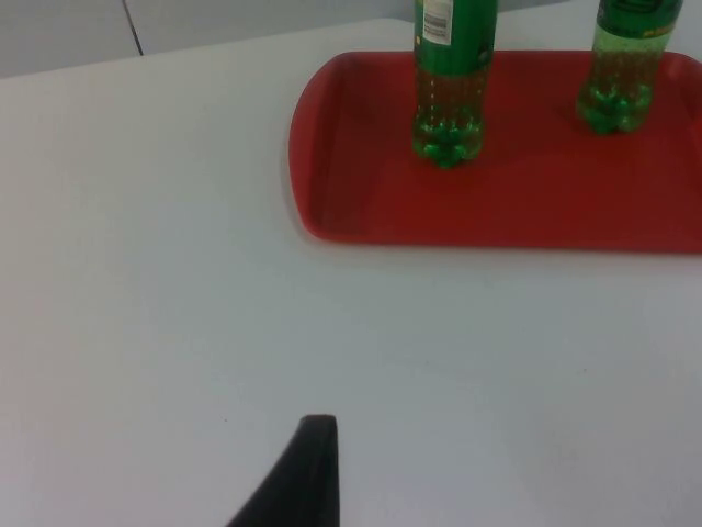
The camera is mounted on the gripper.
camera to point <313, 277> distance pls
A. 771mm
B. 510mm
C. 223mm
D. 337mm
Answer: B
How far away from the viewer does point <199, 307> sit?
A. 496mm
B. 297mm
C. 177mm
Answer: A
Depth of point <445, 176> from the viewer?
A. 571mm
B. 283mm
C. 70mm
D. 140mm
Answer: A
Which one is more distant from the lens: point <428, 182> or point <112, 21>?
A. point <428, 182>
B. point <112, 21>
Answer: B
